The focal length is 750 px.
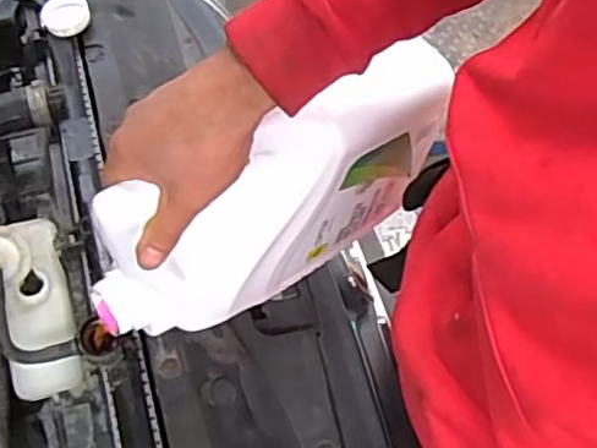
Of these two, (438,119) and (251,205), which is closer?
(251,205)

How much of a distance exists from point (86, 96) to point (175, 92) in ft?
1.110

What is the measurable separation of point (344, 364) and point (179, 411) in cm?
19.1

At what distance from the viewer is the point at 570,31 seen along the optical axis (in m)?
0.277

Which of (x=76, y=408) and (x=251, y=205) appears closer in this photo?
(x=251, y=205)

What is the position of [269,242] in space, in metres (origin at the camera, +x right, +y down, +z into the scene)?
(-0.022, 0.014, 0.568)

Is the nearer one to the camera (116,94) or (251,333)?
(251,333)

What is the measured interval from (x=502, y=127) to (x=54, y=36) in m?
0.593

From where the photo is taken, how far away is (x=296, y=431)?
67.4cm

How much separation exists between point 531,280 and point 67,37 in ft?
2.067

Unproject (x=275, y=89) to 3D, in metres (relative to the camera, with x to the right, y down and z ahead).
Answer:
(-0.013, -0.077, 0.425)

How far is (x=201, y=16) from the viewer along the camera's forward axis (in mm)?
945

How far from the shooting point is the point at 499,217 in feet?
1.068

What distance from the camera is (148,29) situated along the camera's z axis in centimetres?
85.0

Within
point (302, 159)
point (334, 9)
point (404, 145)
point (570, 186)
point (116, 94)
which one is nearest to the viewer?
point (570, 186)

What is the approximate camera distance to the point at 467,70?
35.3cm

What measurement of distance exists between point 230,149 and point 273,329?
33.4 cm

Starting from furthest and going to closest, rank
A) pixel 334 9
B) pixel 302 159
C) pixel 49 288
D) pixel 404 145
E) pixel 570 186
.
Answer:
pixel 49 288, pixel 404 145, pixel 302 159, pixel 334 9, pixel 570 186

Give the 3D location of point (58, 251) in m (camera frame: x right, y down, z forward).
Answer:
(-0.217, 0.025, 0.669)

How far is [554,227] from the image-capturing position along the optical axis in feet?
0.981

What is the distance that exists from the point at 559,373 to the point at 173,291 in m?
0.346

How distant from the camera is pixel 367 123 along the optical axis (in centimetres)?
53.3

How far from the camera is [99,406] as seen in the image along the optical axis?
2.038 feet
